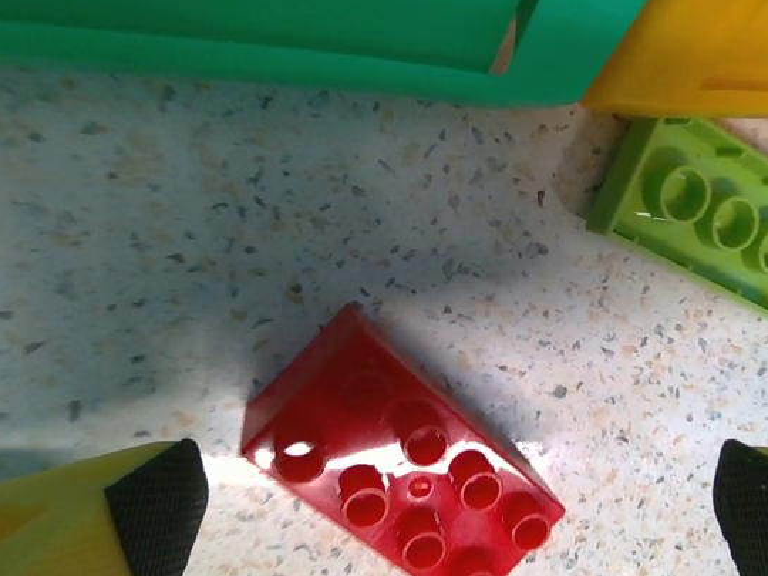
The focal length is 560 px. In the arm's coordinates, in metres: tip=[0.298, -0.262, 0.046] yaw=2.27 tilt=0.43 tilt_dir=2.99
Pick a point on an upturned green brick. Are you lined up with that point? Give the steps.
Upturned green brick: at (723, 221)
Where the gripper would land: (437, 436)
Offset right in the picture ≈ 0.073 m
Offset up in the picture ≈ 0.038 m
Picture right, in the arm's axes = (cos(yaw), sin(yaw)) = (cos(2.27), sin(2.27)) = (-0.644, 0.765)
Picture up, in the arm's axes = (-sin(yaw), cos(yaw)) = (-0.765, -0.644)
Move = offset right × picture right + offset up × picture up = 0.073 × (-0.644, 0.765) + 0.038 × (-0.765, -0.644) = (-0.076, 0.031) m
Goal = tip + move = (0.298, -0.262) + (-0.076, 0.031) = (0.222, -0.231) m
Distance to move = √((-0.076)² + 0.031²) = 0.082 m
Lined up (within 0.02 m)? 0.082 ≥ 0.02, so no
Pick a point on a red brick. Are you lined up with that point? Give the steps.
Red brick: at (403, 477)
Where the gripper would land: (437, 436)
Offset right in the picture ≈ -0.006 m
Offset up in the picture ≈ -0.009 m
Picture right, in the arm's axes = (cos(yaw), sin(yaw)) = (cos(2.27), sin(2.27)) = (-0.644, 0.765)
Picture up, in the arm's axes = (-sin(yaw), cos(yaw)) = (-0.765, -0.644)
Move = offset right × picture right + offset up × picture up = -0.006 × (-0.644, 0.765) + (-0.009) × (-0.765, -0.644) = (0.011, 0.001) m
Goal = tip + move = (0.298, -0.262) + (0.011, 0.001) = (0.309, -0.261) m
Distance to move = √(0.011² + 0.001²) = 0.011 m
Lined up (within 0.02 m)? 0.011 < 0.02, so yes
